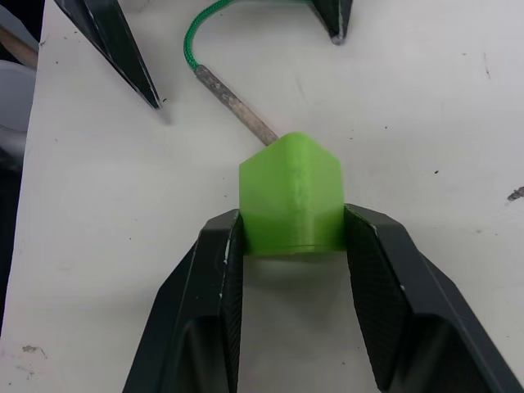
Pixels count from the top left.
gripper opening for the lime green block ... 0.030 m
